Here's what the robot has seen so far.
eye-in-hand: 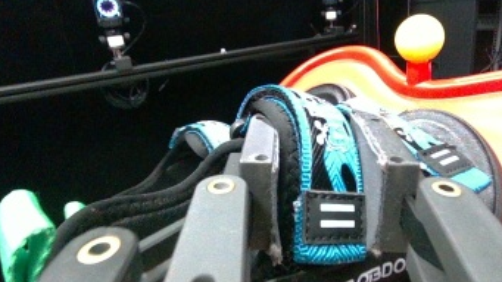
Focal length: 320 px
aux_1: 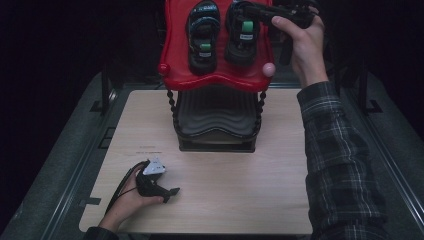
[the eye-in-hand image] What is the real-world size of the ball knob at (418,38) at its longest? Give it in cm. 4.9 cm.
